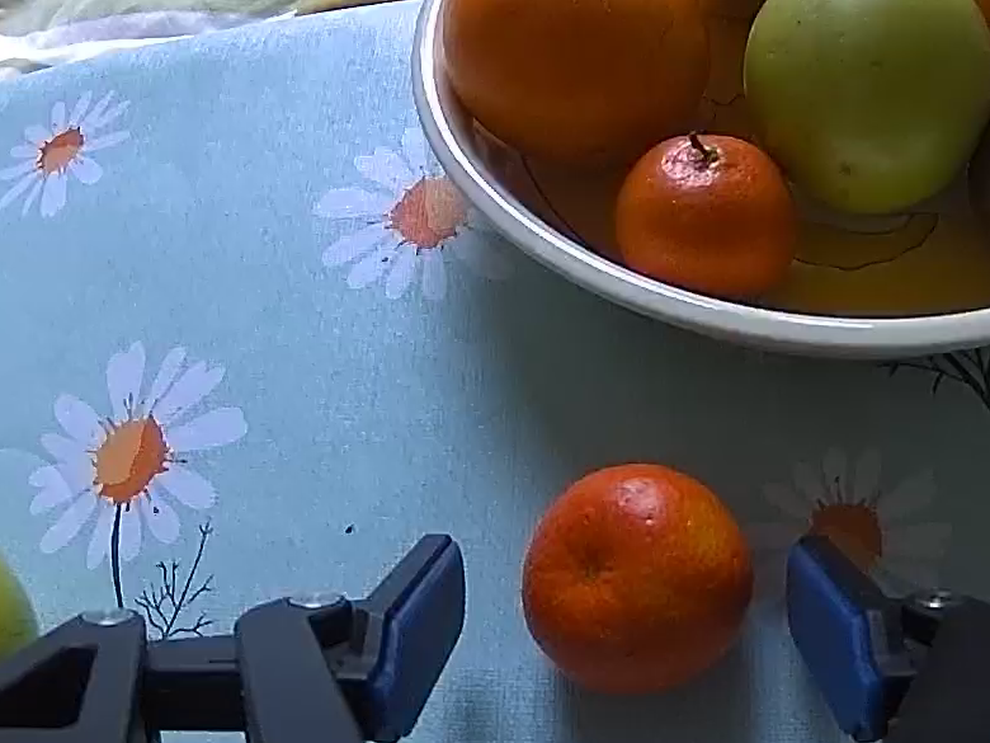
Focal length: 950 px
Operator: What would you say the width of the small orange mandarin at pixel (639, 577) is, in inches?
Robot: ~1.5 inches
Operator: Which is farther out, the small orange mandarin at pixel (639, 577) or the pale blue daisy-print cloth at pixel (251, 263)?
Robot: the pale blue daisy-print cloth
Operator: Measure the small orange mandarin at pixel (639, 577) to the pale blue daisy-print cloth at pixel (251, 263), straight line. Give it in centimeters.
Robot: ~13.9 centimeters
